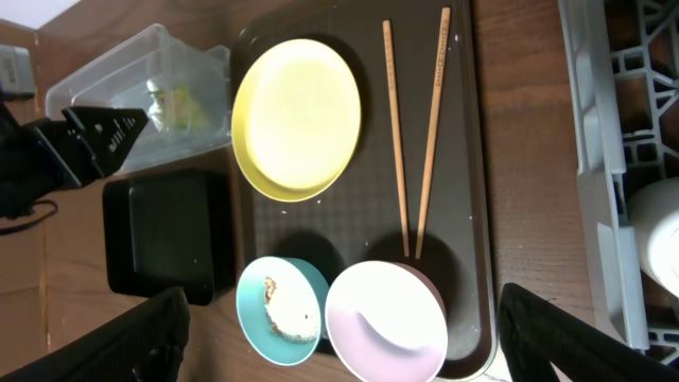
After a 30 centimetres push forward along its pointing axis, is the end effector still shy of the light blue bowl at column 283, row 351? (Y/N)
N
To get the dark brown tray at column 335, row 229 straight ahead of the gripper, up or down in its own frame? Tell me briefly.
Move down.
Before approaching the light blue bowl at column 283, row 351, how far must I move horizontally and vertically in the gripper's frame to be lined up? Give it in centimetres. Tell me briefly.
Shift 6.3 centimetres to the left and 26.8 centimetres down.
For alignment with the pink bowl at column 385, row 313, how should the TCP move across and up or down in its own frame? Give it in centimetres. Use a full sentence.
The gripper should go 4.9 centimetres to the right and 19.2 centimetres down.
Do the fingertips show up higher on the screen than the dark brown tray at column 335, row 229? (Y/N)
N.
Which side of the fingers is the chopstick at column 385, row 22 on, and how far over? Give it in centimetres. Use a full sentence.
Taken left-right from the claw, the chopstick at column 385, row 22 is located 4.8 centimetres to the right.
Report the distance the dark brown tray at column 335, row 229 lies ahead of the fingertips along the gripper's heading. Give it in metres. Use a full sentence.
The approach-axis offset between the TCP and the dark brown tray at column 335, row 229 is 0.263 metres.
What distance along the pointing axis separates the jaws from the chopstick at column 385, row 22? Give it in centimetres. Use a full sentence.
For the fingertips to be even with the chopstick at column 385, row 22, the arm must advance 31.5 centimetres.
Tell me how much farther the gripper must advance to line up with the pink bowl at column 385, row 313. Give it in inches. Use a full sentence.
In the gripper's forward direction, the gap from the tips to the pink bowl at column 385, row 313 measures 7.8 inches.
